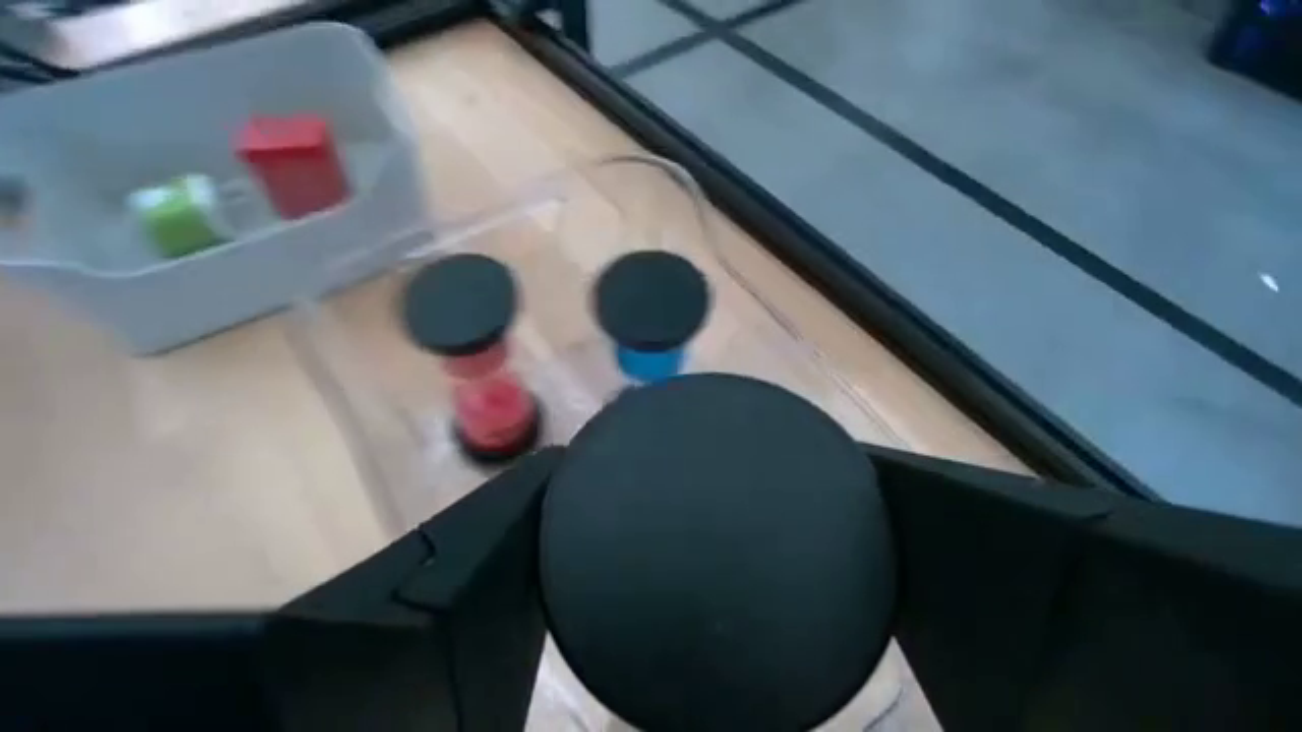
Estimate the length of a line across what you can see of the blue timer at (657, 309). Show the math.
Physical size ≈ 4.2 cm
Edge pixels: (607, 334), (706, 287)
Size in the image = √((706 − 607)² + (334 − 287)²) = 110 px
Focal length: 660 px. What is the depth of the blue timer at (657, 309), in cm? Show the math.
Distance = focal length × physical size ÷ size in the image = 660 × 4.2 ÷ 110 = 25.2 cm
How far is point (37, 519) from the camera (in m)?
0.300
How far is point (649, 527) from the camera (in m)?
0.084
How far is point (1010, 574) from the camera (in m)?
0.065
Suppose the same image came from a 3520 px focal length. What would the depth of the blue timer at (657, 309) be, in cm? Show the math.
Distance = focal length × physical size ÷ size in the image = 3520 × 4.2 ÷ 110 = 134.4 cm
